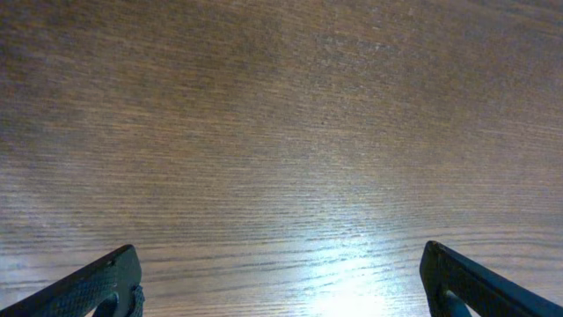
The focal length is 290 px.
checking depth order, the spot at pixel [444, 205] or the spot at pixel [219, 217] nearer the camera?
The spot at pixel [219, 217]

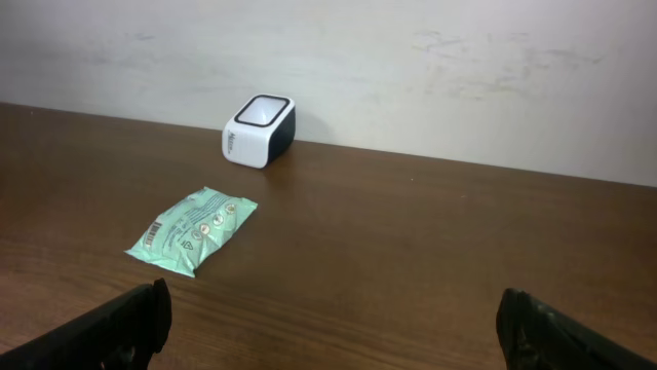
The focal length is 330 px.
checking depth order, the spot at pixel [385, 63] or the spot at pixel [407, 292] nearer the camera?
The spot at pixel [407, 292]

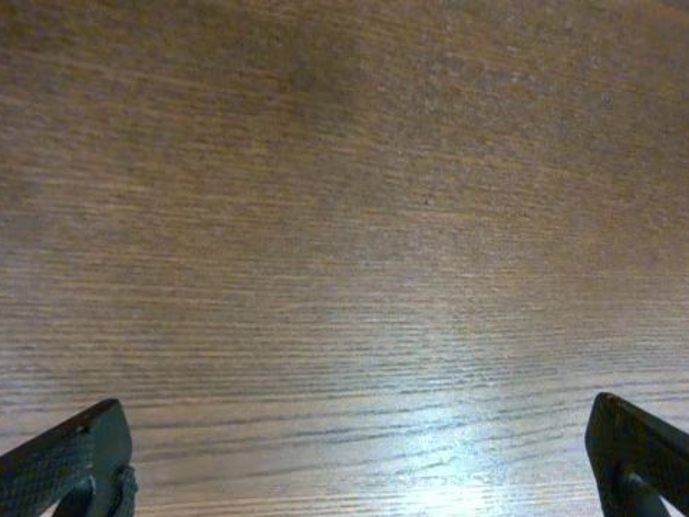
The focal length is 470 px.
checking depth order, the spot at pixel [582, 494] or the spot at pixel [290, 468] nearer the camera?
The spot at pixel [290, 468]

